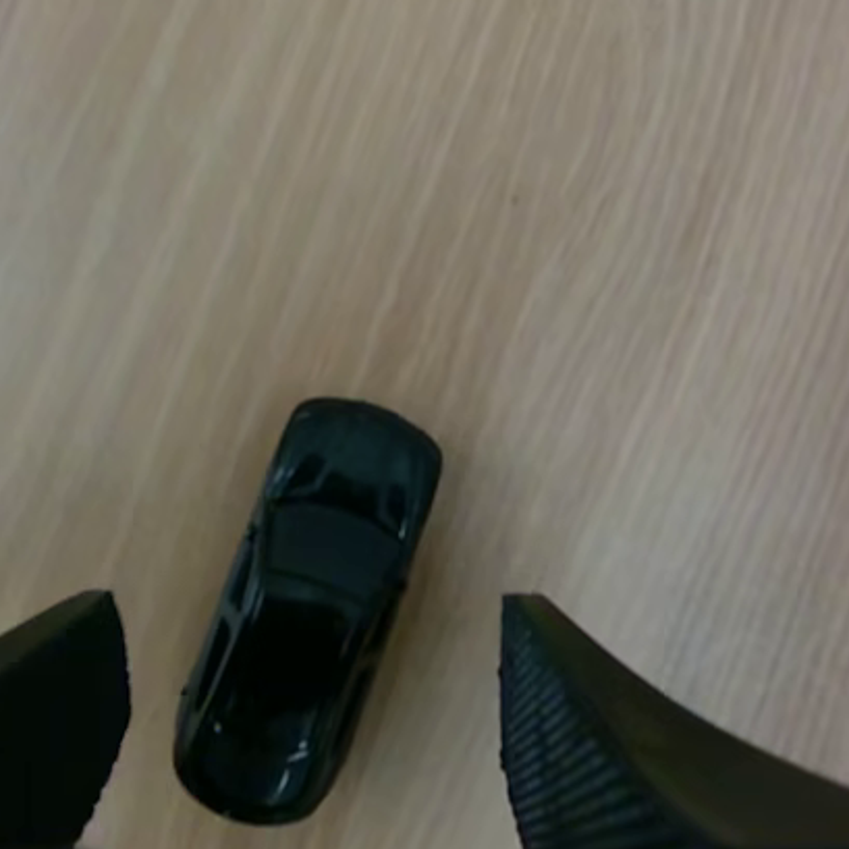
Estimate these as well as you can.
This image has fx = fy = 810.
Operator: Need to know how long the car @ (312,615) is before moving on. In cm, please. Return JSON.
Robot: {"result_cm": 6.8}
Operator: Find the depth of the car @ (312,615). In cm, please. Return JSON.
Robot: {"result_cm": 12.4}
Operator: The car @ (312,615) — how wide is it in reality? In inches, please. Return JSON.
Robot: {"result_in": 1.1}
